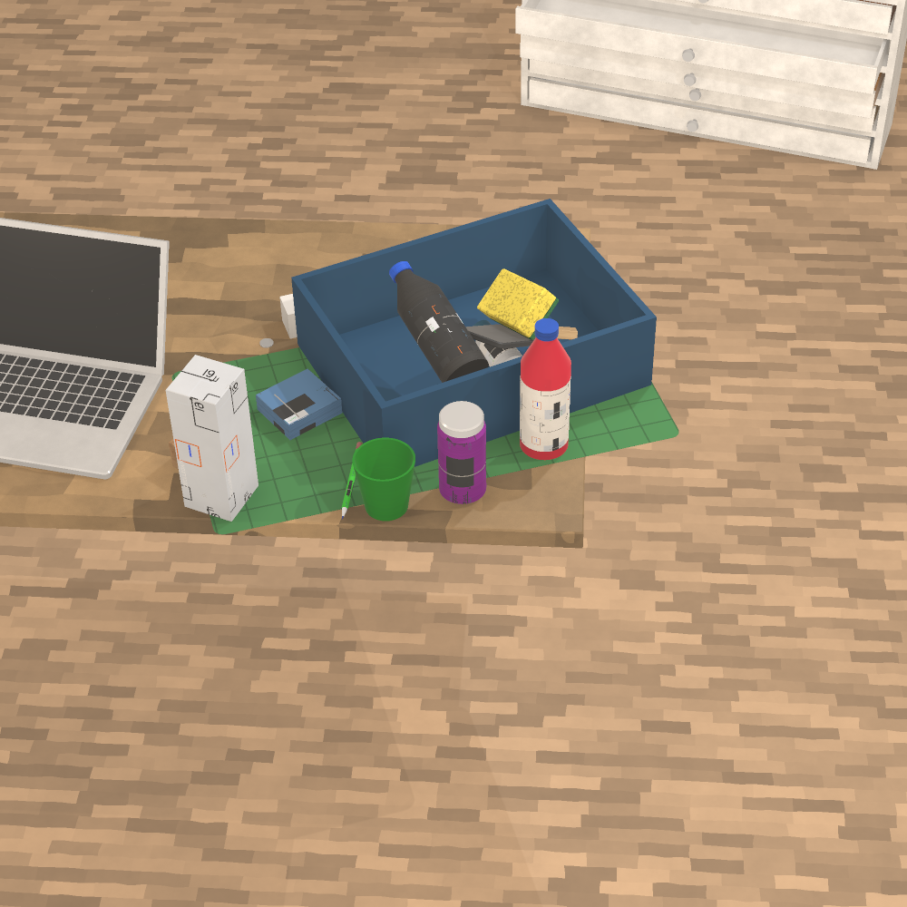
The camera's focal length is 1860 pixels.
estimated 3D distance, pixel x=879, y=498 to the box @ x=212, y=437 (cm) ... 163
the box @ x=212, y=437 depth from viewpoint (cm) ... 227
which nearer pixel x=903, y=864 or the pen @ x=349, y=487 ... pen @ x=349, y=487
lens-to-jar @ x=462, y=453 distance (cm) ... 232
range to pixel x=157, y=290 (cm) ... 253
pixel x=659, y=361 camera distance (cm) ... 378
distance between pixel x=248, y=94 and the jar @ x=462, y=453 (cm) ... 243
